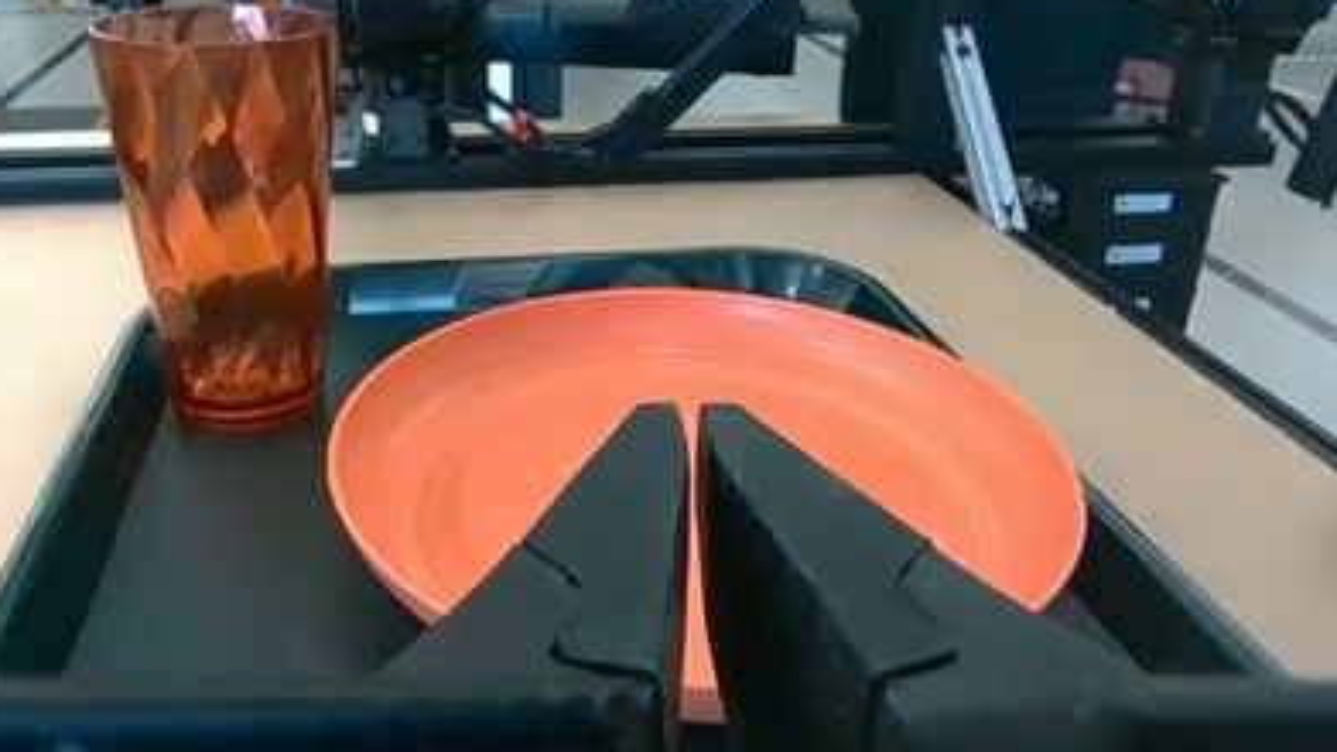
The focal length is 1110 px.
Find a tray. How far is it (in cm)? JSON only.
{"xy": [189, 575], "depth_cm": 35.7}
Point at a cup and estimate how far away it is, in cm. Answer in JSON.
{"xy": [213, 73], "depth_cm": 38.1}
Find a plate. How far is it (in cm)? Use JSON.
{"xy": [470, 428], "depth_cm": 41.0}
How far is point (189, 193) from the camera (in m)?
0.397
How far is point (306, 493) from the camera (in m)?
0.399
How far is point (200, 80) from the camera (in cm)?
38.1
